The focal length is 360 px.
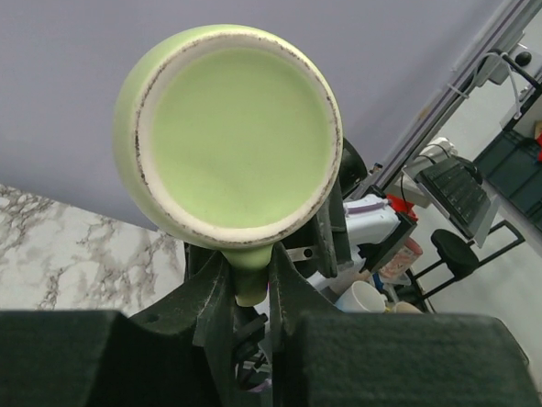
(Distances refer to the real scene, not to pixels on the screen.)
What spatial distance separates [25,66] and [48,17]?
90mm

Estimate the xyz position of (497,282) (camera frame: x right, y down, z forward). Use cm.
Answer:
(142.4, 49.6, 224.6)

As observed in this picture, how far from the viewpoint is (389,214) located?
52.2cm

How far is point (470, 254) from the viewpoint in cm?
206.5

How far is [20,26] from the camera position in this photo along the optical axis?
0.53 m

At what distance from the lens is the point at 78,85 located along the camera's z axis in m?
0.59

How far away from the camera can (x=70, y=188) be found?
698 mm

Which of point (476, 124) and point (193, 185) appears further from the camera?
point (476, 124)

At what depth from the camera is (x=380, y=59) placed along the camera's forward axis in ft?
2.04

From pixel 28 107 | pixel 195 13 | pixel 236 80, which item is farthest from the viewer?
pixel 28 107

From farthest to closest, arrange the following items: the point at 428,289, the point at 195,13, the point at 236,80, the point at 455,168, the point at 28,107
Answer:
the point at 428,289
the point at 455,168
the point at 28,107
the point at 195,13
the point at 236,80

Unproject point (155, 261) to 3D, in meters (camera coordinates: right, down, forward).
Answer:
(-0.223, 0.111, 0.690)

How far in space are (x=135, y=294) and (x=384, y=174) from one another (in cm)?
53.4

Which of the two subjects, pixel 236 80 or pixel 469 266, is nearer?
pixel 236 80

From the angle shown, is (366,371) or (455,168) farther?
(455,168)

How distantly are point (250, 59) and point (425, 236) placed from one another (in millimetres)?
2776

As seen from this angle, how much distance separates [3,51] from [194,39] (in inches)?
25.15

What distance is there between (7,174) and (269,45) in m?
0.76

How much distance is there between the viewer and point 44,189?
692mm

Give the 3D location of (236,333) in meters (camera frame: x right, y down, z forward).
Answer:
(-0.048, 0.176, 0.489)

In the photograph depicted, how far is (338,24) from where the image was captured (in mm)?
579

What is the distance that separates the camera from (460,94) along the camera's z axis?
63.1cm

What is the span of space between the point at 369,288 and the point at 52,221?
65.1cm
